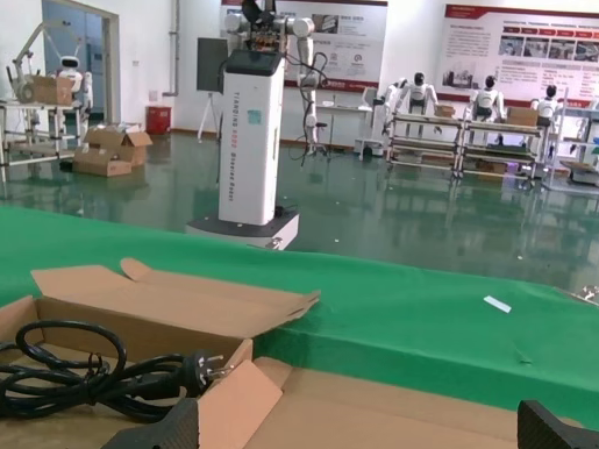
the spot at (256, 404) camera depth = 0.39 m
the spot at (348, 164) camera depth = 5.92 m
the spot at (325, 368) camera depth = 0.49 m
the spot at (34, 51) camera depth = 5.13 m
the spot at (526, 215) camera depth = 4.26 m
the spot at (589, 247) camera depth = 3.46 m
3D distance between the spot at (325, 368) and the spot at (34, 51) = 5.88 m
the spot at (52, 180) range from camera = 4.42 m
